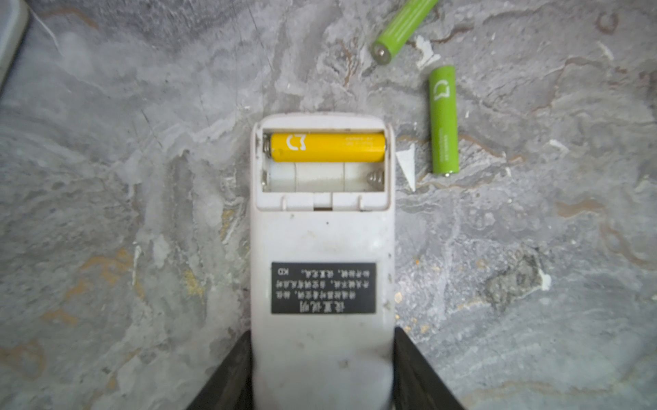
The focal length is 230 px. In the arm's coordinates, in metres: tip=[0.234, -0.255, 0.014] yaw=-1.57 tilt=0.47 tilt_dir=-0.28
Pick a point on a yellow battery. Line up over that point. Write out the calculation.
Yellow battery: pixel (327, 146)
Where the gripper would land: (319, 344)
Offset right in the image ≈ 0.002 m
Offset up in the image ≈ 0.074 m
Image right, in the arm's axes = (cos(yaw), sin(yaw)) = (cos(-1.57), sin(-1.57)) = (0.001, -1.000)
Image up, in the arm's axes = (-sin(yaw), cos(yaw)) = (1.000, 0.001)
Move = offset right · image right + offset up · image up = 0.002 · (0.001, -1.000) + 0.074 · (1.000, 0.001) = (0.074, -0.002) m
New position = tip + move = (0.234, -0.255) + (0.074, -0.002) = (0.308, -0.257) m
Length of the move = √(0.074² + (-0.002)²) = 0.074 m
Lined up before the move (within 0.02 m)? 0.074 ≥ 0.02, so no
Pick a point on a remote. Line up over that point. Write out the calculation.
Remote: pixel (322, 241)
Where the gripper would land: (319, 344)
Offset right in the image ≈ 0.000 m
Offset up in the image ≈ 0.041 m
Image right, in the arm's axes = (cos(yaw), sin(yaw)) = (cos(-1.57), sin(-1.57)) = (0.001, -1.000)
Image up, in the arm's axes = (-sin(yaw), cos(yaw)) = (1.000, 0.001)
Move = offset right · image right + offset up · image up = 0.000 · (0.001, -1.000) + 0.041 · (1.000, 0.001) = (0.041, 0.000) m
New position = tip + move = (0.234, -0.255) + (0.041, 0.000) = (0.275, -0.255) m
Length of the move = √(0.041² + 0.000²) = 0.041 m
Lined up before the move (within 0.02 m)? 0.041 ≥ 0.02, so no
